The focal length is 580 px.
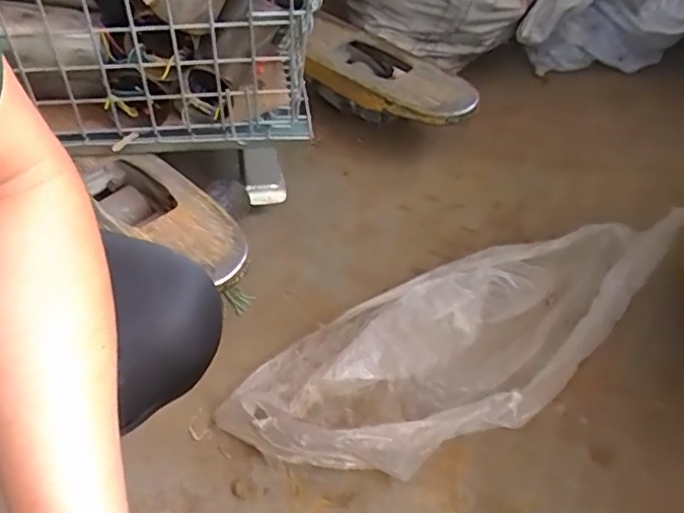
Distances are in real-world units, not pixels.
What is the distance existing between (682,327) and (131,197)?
2.587ft

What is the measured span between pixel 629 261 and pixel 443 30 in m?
0.578

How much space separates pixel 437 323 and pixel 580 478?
0.233 m

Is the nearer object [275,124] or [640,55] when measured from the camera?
[275,124]

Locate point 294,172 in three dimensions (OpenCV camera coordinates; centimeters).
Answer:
(-8.3, -14.5, 100.5)

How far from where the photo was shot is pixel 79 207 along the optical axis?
14.31 inches

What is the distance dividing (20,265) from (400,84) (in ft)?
2.752

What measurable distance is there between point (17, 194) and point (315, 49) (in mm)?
857

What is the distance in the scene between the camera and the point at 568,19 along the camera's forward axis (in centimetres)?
112.3

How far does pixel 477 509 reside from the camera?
0.645m

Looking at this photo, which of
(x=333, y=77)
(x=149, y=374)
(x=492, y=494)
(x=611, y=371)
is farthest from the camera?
(x=333, y=77)

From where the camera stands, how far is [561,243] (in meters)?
0.842

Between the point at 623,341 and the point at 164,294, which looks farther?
the point at 623,341

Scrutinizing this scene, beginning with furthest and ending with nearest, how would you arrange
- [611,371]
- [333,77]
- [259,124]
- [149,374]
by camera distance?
1. [333,77]
2. [259,124]
3. [611,371]
4. [149,374]

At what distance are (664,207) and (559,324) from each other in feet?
1.360

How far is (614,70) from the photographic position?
3.881 feet

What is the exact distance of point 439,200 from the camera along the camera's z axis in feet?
3.202

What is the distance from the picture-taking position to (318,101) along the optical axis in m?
1.141

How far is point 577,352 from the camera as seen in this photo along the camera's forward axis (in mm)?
759

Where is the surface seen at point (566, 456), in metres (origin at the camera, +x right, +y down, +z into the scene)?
(0.256, 0.229, 0.681)

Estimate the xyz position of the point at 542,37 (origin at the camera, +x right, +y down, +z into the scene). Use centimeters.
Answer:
(37.3, -41.0, 111.0)

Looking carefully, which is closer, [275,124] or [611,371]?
[611,371]

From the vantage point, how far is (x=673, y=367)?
762 millimetres
